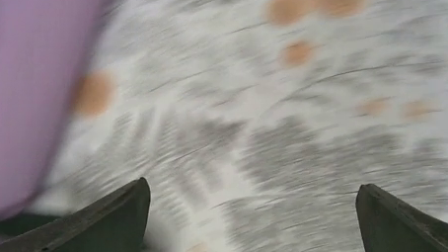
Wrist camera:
Can you tell me the distance from the gripper's fingers to the paper located at (19, 55)?
a) 47 centimeters
b) 24 centimeters
b)
